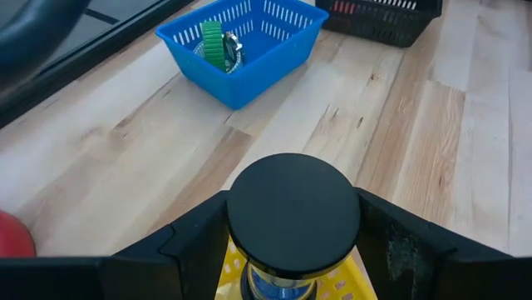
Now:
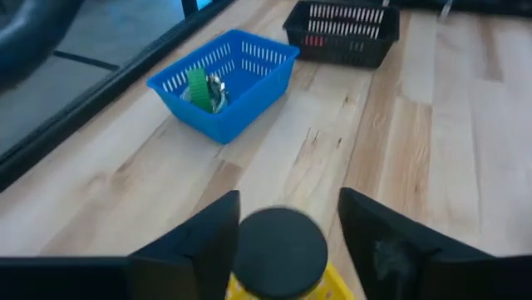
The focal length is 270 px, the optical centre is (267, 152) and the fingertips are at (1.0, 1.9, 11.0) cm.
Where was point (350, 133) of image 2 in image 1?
[373, 113]
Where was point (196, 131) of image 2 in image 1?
[205, 92]
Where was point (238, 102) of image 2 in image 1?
[255, 64]
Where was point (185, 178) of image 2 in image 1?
[190, 142]
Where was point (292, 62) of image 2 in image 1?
[318, 28]
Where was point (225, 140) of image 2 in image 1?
[236, 106]
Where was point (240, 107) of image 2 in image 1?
[256, 71]
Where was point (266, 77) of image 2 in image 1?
[287, 41]
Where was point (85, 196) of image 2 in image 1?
[79, 149]
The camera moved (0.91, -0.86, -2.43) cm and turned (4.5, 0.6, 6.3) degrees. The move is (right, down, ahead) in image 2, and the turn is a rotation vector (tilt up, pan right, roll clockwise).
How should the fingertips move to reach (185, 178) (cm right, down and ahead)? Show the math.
Match in image 1: (190, 142)
Lens distortion: small
With the camera's turn undone = (190, 142) rotated by (-4.5, -0.6, -6.3) degrees = (187, 172)
Disparity in y = 172 - 178 = -6 px, too small to triangulate
Estimated depth ≈ 28.0 cm
Right of the camera = (x - centre x) · depth / focal length = (185 - 267) · 28.0 / 270 = -8.5 cm
Down from the camera = (y - centre y) · depth / focal length = (178 - 152) · 28.0 / 270 = 2.7 cm
Offset = (right, down, depth) - fingertips = (-8.5, 2.7, 28.0) - (1.0, 1.9, 11.0) = (-9.5, 0.8, 17.0) cm
Between the fingers? no
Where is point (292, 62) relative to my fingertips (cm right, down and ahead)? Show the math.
Match in image 1: (318, 28)
Lens distortion: small, but the shift is too small to rely on once the turn is undone
Estimated depth ≈ 32.7 cm
Right of the camera = (x - centre x) · depth / focal length = (292 - 267) · 32.7 / 270 = 3.0 cm
Down from the camera = (y - centre y) · depth / focal length = (62 - 152) · 32.7 / 270 = -10.9 cm
Offset = (right, down, depth) - fingertips = (3.0, -10.9, 32.7) - (1.0, 1.9, 11.0) = (2.0, -12.8, 21.7) cm
Between the fingers? no
